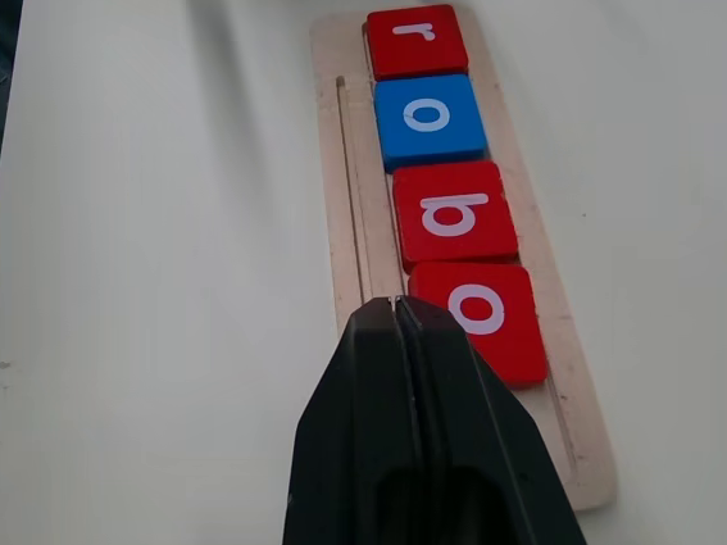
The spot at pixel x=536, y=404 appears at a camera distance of 13.2 centimetres.
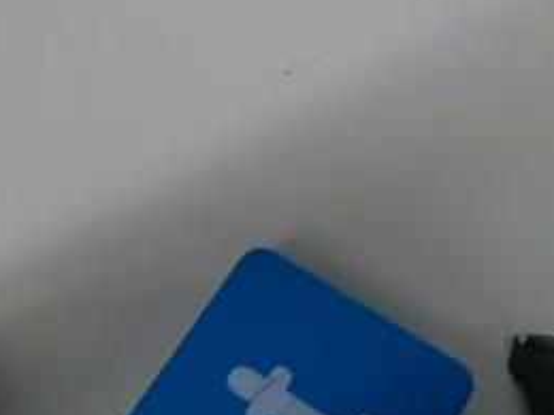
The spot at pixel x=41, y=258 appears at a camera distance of 11.7 centimetres.
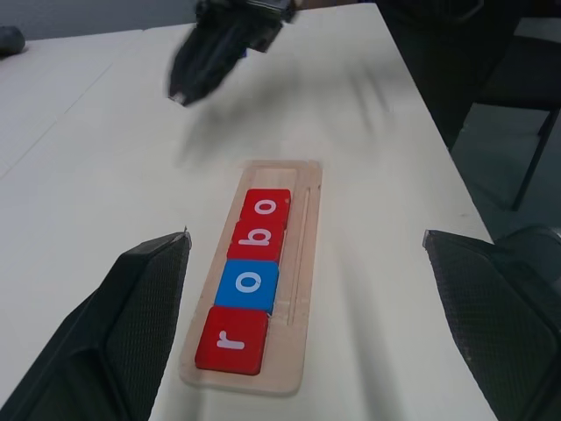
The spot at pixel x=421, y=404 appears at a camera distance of 14.6 centimetres.
